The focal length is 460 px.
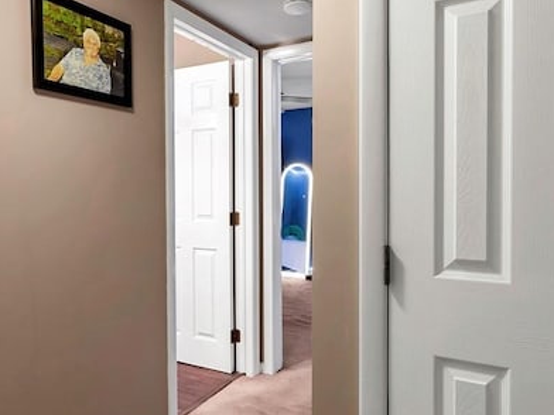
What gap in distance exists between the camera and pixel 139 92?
202 centimetres

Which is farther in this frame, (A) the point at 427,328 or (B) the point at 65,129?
(B) the point at 65,129

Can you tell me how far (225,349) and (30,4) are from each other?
2288 mm

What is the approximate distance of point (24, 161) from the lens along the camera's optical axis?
1.55m

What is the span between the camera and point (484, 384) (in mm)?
1032

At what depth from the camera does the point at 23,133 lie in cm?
155

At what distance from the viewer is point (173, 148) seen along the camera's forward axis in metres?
2.25

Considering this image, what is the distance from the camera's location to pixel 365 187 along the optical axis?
3.63 ft

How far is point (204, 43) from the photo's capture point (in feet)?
8.43

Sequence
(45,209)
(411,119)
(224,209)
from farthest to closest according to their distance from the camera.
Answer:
(224,209), (45,209), (411,119)

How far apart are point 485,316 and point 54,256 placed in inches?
56.6

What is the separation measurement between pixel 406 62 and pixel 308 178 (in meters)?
5.42

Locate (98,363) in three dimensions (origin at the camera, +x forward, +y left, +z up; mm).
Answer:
(1858, 738, -643)

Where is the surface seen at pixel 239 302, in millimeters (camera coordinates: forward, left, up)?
(3016, 251, -633)

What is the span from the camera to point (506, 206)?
39.5 inches

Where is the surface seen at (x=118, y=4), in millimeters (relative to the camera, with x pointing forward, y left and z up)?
(1901, 668, 850)

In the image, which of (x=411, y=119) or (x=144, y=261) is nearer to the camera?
(x=411, y=119)

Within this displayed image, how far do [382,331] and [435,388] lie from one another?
175 millimetres

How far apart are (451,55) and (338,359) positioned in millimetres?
779

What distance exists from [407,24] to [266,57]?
201 centimetres

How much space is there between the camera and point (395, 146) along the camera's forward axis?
3.59 feet

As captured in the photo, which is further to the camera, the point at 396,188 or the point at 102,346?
the point at 102,346

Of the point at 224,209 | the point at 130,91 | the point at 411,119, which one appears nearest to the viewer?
the point at 411,119
